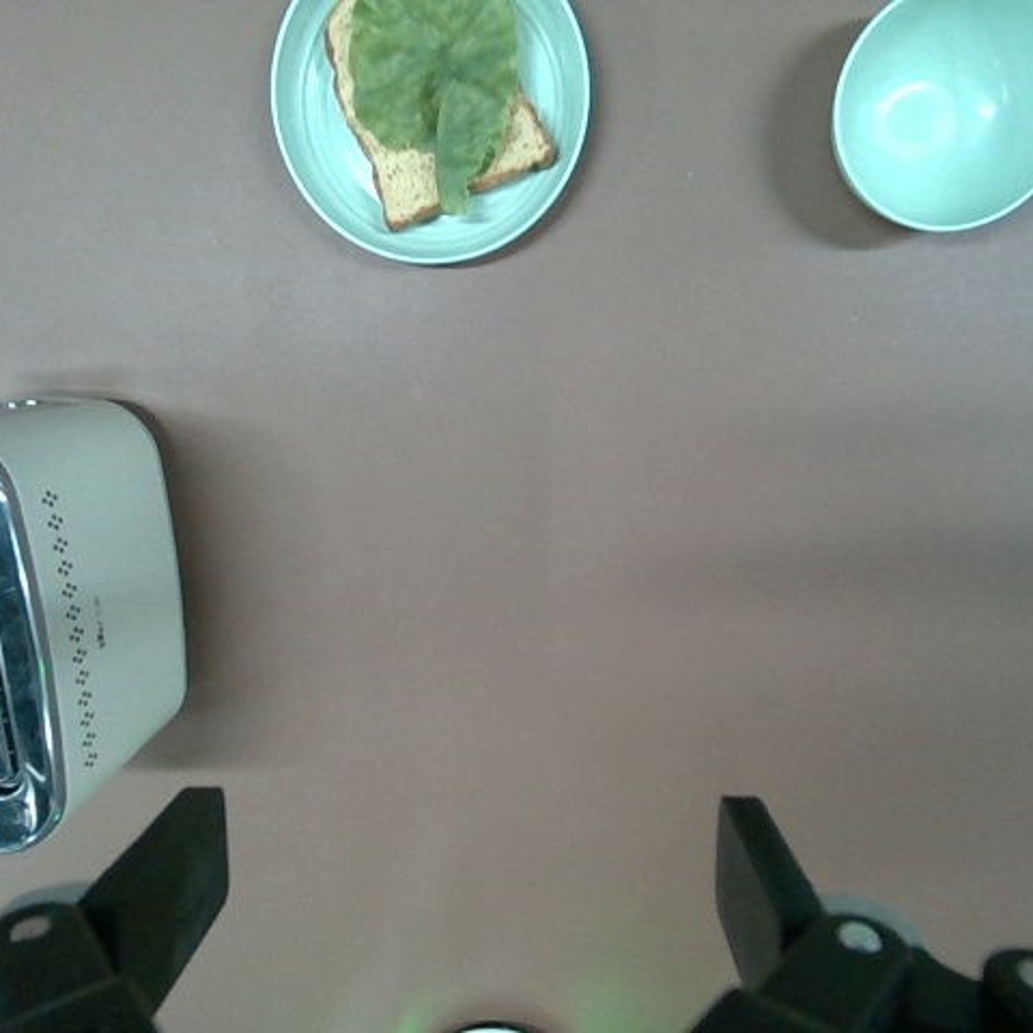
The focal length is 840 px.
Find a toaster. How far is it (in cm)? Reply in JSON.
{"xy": [5, 526], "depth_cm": 43.1}
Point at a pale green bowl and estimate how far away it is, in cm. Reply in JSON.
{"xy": [960, 91], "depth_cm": 49.9}
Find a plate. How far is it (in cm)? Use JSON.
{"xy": [326, 160], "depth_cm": 53.4}
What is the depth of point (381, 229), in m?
0.541
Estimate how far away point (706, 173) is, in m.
0.533
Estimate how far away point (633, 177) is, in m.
0.537
